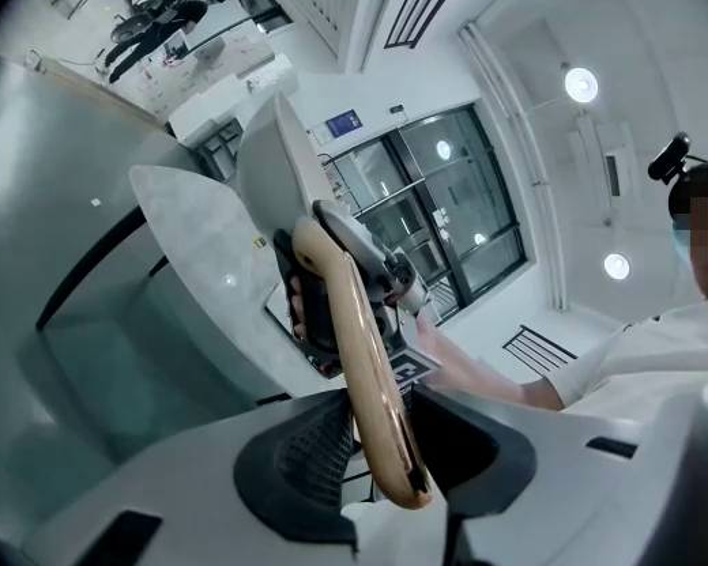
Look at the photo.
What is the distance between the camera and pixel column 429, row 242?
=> 3.34 m
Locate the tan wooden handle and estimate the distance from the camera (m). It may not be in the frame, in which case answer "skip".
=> column 360, row 347, 0.10 m
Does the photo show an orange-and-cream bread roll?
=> nope
